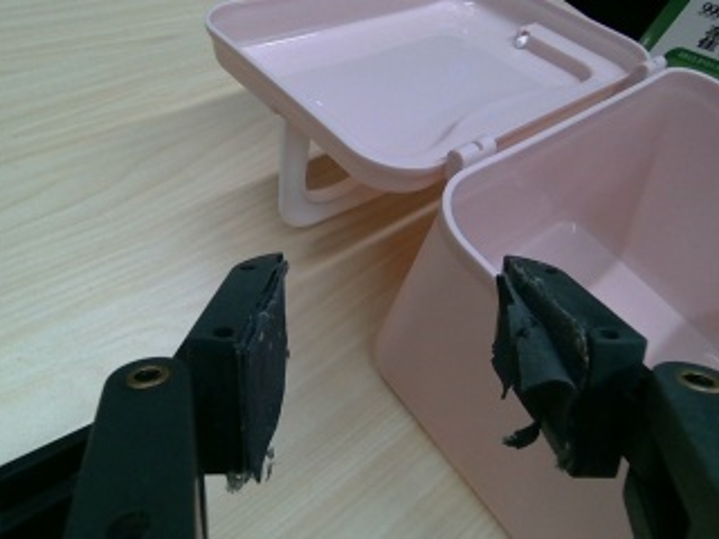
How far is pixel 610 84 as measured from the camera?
27.2 cm

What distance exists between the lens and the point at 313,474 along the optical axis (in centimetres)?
23.1

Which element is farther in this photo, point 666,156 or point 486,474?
point 666,156

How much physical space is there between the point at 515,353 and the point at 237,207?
0.250 metres

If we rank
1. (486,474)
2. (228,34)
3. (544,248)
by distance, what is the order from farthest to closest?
(544,248), (228,34), (486,474)

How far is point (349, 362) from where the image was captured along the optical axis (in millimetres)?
267

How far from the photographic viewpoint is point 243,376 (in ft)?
0.236

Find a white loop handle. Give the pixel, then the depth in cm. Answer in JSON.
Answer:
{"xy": [293, 187], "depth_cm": 26.3}

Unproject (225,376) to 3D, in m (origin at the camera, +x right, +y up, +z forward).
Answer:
(-0.020, -0.016, 0.071)

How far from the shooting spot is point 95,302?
0.837 feet

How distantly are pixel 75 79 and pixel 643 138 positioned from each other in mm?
381

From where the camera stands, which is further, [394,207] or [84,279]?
[394,207]

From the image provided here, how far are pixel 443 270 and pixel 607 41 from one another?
219 millimetres

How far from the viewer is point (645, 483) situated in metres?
0.070

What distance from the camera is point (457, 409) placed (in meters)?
0.217

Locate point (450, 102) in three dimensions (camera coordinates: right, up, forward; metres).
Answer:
(0.049, 0.091, 0.264)

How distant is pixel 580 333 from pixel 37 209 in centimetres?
30.3

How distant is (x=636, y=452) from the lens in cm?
7.3
